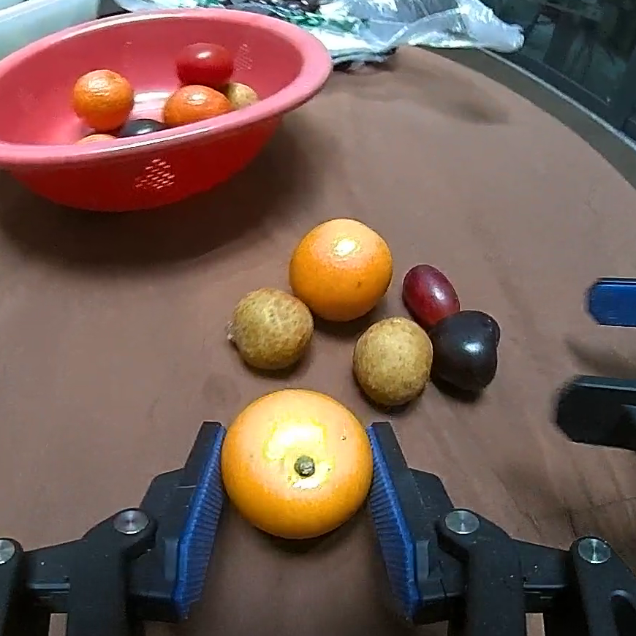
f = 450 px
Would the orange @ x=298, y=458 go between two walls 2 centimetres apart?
No.

